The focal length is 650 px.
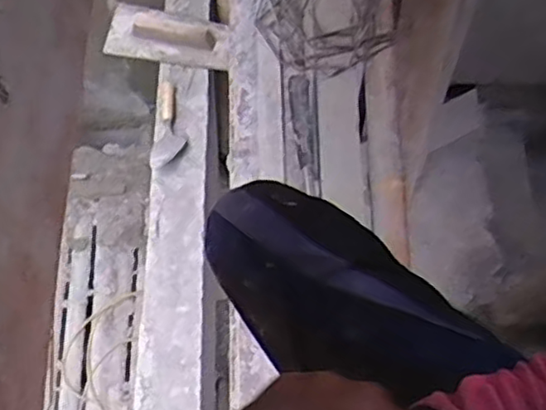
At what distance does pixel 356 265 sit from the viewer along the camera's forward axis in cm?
52.7

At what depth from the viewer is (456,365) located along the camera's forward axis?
0.52m

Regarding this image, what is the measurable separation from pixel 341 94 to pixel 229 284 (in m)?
0.60

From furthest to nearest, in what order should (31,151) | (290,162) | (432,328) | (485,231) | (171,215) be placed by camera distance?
(485,231), (171,215), (290,162), (432,328), (31,151)

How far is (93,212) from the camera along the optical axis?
91.16 inches

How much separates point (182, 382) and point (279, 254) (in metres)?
0.97

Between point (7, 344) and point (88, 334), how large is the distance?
2.00 m

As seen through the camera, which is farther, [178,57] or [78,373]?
[78,373]

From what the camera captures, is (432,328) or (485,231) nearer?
(432,328)

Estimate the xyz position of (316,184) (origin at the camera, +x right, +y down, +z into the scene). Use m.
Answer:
(0.069, -0.033, 1.037)

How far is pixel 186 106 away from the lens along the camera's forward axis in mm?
1662

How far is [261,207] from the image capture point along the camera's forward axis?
55.6cm

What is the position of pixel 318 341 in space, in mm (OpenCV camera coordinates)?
(37, 111, 534)

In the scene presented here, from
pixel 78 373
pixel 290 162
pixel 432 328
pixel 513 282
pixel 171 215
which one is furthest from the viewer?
pixel 513 282

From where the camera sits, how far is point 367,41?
1.14 meters

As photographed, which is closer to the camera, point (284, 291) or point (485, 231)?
point (284, 291)

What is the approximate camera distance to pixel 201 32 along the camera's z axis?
1661 millimetres

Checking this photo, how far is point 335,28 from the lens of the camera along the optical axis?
1151 mm

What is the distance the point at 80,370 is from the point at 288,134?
140.4 centimetres

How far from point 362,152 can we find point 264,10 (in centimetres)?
30.7

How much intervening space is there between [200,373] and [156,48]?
82.4cm

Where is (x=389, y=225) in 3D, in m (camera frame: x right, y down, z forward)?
(0.188, 0.032, 1.044)

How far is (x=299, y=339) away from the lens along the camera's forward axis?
53.9cm
